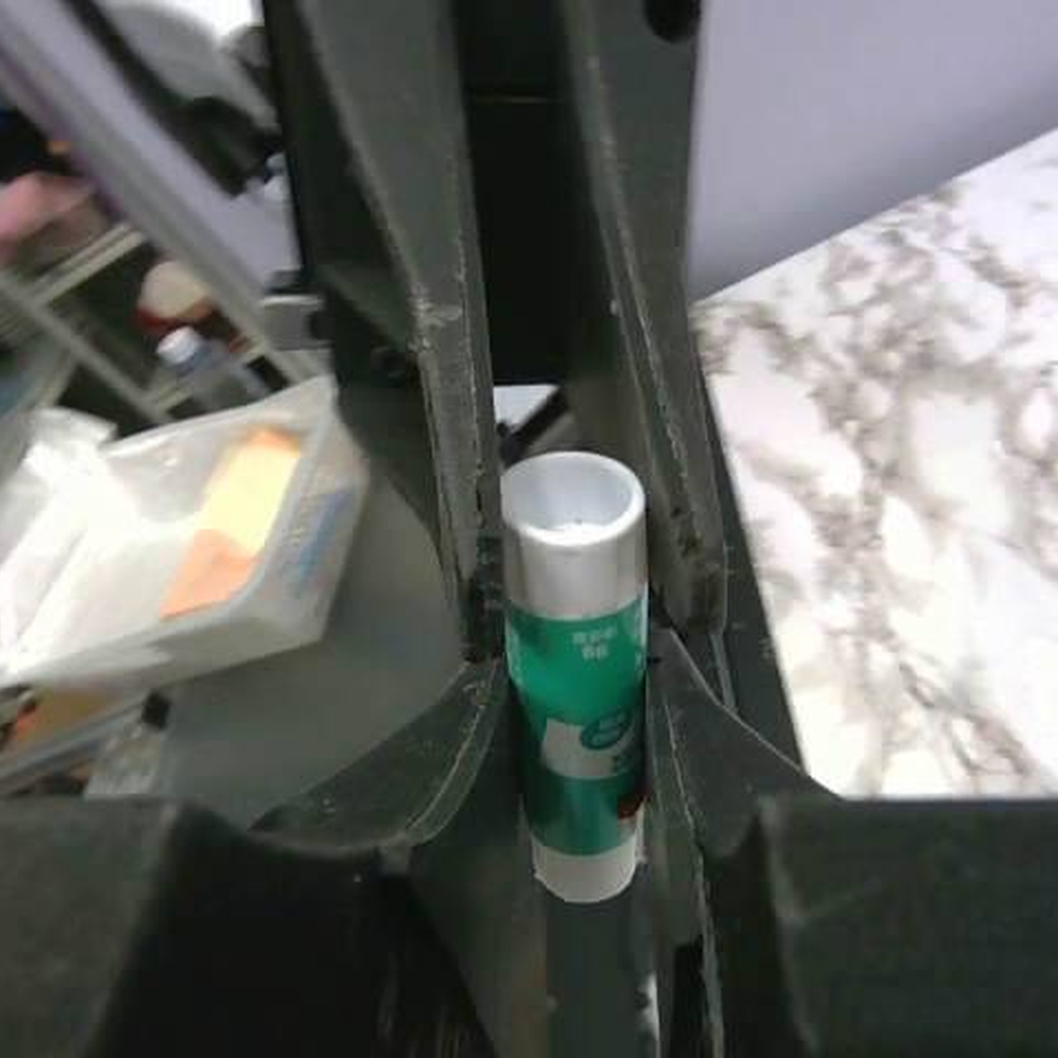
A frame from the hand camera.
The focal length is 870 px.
**Question:** If I'm looking through this camera, how far away is the glue stick at pixel column 569, row 554 in meters? Digits only.
**Answer:** 0.100

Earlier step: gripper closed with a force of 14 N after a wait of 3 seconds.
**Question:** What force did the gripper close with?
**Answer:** The gripper closed with a force of 14 N.

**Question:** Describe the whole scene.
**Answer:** A dark gripper holds a green and white glue stick upright between its fingers. To the right is a white surface with a brownish-grey marbled pattern, and to the left is a pale plastic bin with orange and yellow items inside. Cluttered shelves are blurred in the background at the upper left.

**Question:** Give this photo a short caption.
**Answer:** Gripper holding a green glue stick

**Question:** What's the glue stick at pixel column 569, row 554's width in meters? Digits only.
**Answer:** 0.017

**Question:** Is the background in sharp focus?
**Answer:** No, it's rather blurry.

